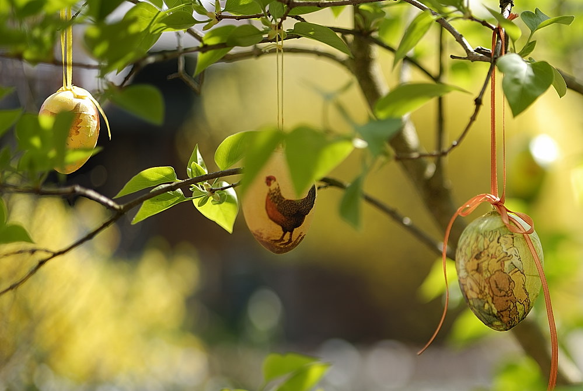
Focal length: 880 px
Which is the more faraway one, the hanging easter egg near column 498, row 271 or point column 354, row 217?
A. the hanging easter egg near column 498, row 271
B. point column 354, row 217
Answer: A
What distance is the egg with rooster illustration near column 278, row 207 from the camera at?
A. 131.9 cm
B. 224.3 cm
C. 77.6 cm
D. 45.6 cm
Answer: D
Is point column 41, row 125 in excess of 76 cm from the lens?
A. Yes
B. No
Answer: B
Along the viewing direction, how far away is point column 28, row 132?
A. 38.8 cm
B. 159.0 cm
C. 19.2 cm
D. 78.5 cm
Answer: A
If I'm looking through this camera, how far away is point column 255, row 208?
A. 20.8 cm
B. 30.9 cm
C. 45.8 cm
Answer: C
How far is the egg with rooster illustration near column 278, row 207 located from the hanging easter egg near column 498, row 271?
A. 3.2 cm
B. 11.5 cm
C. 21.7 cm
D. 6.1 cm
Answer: B
